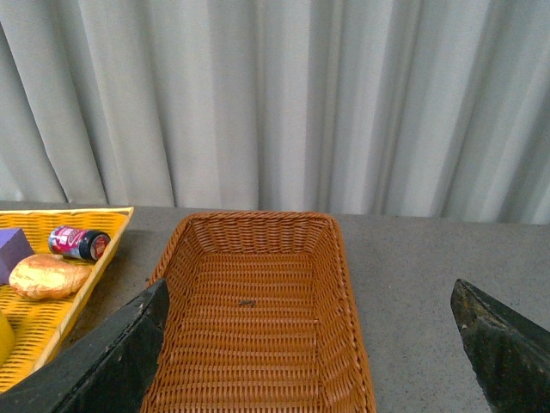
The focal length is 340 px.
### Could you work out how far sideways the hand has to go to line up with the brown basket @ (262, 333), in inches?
left by 1.0

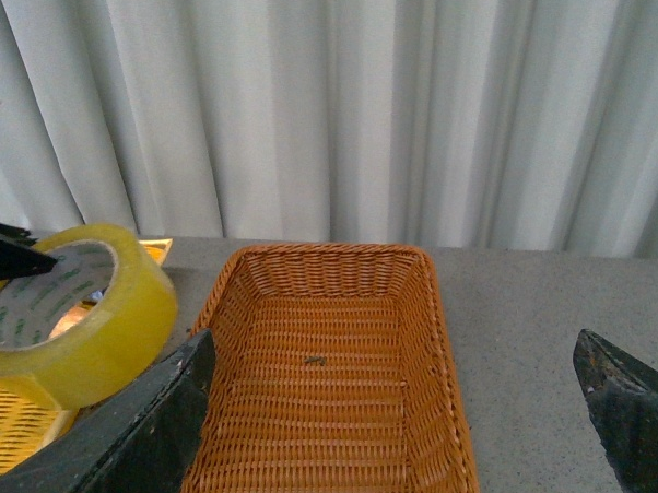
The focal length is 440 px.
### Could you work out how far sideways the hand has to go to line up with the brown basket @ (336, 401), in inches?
left by 0.9

